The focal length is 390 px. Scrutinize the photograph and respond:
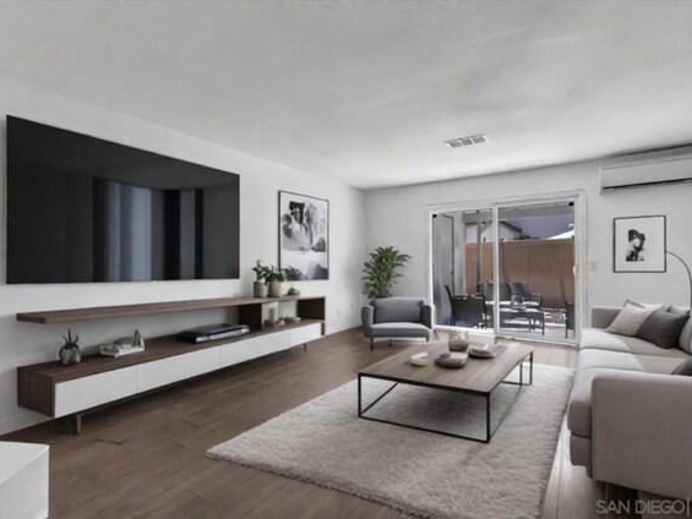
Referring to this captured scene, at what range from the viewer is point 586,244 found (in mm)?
5411

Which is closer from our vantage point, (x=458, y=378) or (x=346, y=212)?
(x=458, y=378)

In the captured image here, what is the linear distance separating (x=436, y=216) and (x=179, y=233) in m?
4.43

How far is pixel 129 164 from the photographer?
349cm

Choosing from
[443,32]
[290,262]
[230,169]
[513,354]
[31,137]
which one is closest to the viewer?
[443,32]

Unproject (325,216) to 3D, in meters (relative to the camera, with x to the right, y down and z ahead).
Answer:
(-0.34, -0.69, 6.24)

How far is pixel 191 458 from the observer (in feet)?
7.61

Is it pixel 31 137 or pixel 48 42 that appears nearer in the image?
pixel 48 42

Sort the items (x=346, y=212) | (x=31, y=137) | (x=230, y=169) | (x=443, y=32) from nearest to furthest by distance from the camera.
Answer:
(x=443, y=32)
(x=31, y=137)
(x=230, y=169)
(x=346, y=212)

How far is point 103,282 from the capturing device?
330 centimetres

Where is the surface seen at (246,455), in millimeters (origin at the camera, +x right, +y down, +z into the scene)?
(-588, 1163, 2306)

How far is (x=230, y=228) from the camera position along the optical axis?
14.9 ft

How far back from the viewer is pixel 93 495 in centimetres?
195

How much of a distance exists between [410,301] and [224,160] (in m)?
3.14

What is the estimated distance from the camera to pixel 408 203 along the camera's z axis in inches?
274

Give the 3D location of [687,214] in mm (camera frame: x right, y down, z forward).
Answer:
(4116, -538, 4797)

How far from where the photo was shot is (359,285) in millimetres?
7177

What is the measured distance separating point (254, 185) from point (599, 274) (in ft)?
15.5

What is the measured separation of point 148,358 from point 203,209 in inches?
67.4

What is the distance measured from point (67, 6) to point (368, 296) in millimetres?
5747

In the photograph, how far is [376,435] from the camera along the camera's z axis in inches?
102

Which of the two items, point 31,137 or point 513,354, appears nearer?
point 31,137

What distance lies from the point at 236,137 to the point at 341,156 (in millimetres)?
1351
